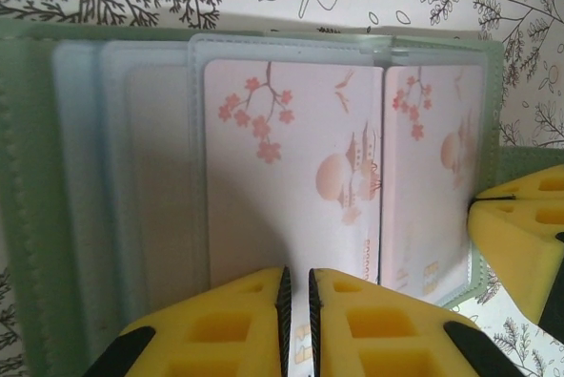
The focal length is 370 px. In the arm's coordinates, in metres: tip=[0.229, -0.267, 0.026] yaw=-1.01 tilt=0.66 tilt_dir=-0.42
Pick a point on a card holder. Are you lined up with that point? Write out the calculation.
Card holder: at (22, 206)
Where the gripper would land if lowered straight down: (287, 277)
Gap right in the image ≈ -0.056 m
Gap up in the image ≈ 0.026 m
Image right, in the arm's axes = (cos(yaw), sin(yaw)) = (cos(-1.01), sin(-1.01)) = (0.532, -0.847)
Image up, in the arm's axes = (-sin(yaw), cos(yaw)) = (0.847, 0.532)
Move = gap right × image right + gap up × image up = -0.056 × (0.532, -0.847) + 0.026 × (0.847, 0.532) = (-0.008, 0.061) m
Target = tip + move = (0.229, -0.267) + (-0.008, 0.061) = (0.221, -0.206) m
Length of the move = √((-0.008)² + 0.061²) = 0.062 m
Lined up (within 0.02 m)? 0.062 ≥ 0.02, so no
